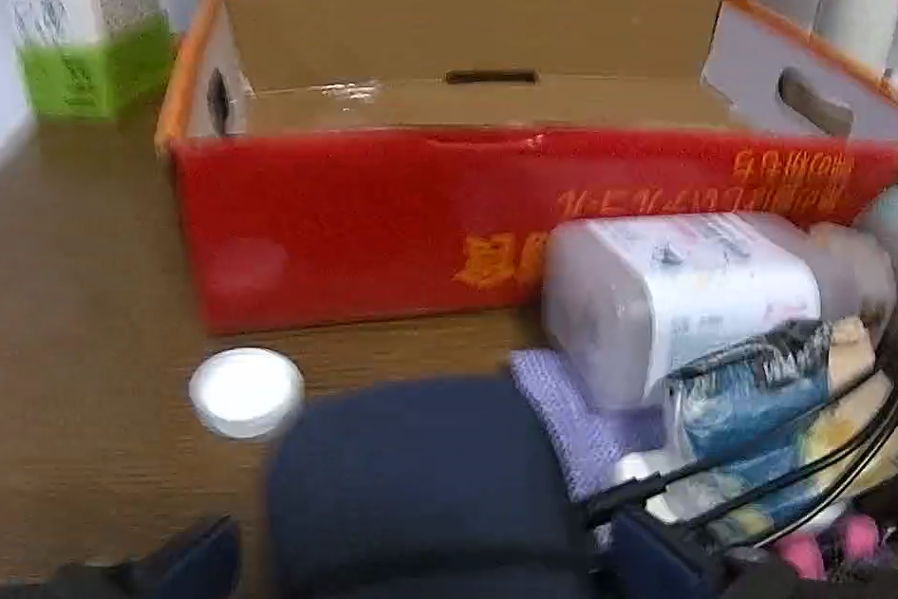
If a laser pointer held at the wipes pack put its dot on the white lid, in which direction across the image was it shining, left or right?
left

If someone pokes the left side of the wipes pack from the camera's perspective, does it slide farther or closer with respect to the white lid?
farther

